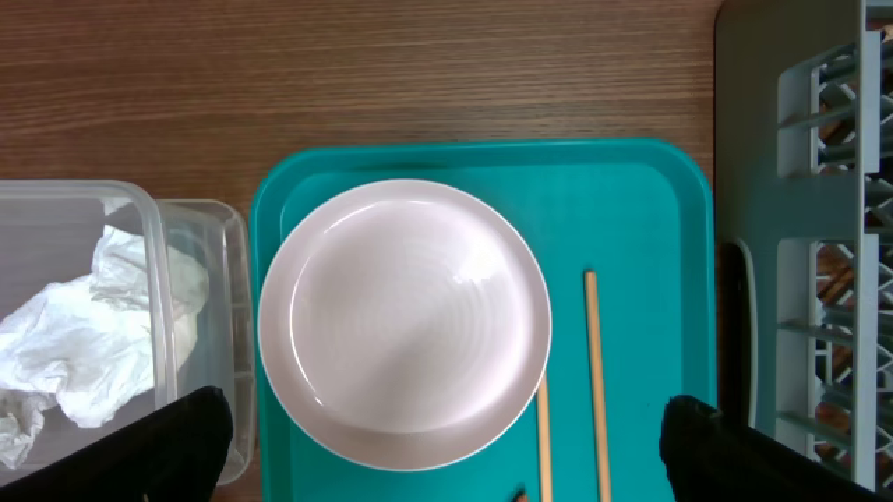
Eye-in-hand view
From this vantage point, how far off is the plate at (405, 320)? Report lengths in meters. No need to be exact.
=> 0.30 m.
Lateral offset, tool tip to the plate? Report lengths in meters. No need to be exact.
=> 0.03 m left.
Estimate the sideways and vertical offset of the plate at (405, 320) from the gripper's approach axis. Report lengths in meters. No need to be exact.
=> 0.03 m left and 0.10 m down.
